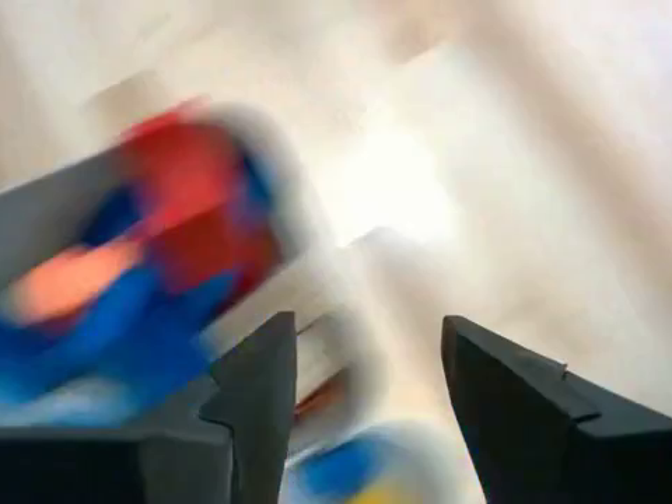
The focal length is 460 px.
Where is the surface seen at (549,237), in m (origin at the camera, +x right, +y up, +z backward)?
(0.120, 0.008, -0.257)

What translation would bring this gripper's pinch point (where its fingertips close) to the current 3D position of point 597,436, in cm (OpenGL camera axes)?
(2.2, -0.4, 5.5)

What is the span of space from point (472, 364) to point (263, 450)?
0.135 feet

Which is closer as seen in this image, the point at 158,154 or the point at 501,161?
the point at 158,154

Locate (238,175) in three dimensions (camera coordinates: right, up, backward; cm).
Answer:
(-4.0, 3.1, -18.7)

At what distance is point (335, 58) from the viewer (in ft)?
0.89

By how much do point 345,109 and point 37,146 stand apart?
17.7cm

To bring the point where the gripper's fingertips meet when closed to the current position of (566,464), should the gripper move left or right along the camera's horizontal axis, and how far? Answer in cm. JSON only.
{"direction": "right", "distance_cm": 2.1}

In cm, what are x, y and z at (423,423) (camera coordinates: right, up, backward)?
(4.6, -9.0, -23.8)

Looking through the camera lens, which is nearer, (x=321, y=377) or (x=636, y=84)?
(x=321, y=377)

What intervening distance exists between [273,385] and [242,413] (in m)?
0.02

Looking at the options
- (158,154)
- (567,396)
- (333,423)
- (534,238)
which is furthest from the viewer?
(534,238)

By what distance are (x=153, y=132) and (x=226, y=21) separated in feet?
0.43

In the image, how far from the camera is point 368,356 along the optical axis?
243 mm

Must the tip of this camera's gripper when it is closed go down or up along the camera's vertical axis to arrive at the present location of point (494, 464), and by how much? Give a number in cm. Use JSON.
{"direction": "down", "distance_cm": 1.8}

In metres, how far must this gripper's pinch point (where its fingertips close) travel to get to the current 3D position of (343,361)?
0.14

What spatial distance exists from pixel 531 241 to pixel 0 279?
10.70 inches

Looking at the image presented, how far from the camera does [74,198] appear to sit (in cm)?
19.2

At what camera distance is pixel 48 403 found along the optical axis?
0.20 meters

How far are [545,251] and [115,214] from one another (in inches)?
8.85

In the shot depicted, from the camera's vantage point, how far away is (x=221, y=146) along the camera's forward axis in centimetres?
18.5

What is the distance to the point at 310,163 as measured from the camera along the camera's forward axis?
259mm

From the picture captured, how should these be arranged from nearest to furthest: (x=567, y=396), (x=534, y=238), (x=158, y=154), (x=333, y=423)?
(x=567, y=396) → (x=158, y=154) → (x=333, y=423) → (x=534, y=238)

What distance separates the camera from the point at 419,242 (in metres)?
0.25

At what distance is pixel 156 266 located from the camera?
0.19 meters

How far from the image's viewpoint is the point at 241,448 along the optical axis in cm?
6.5
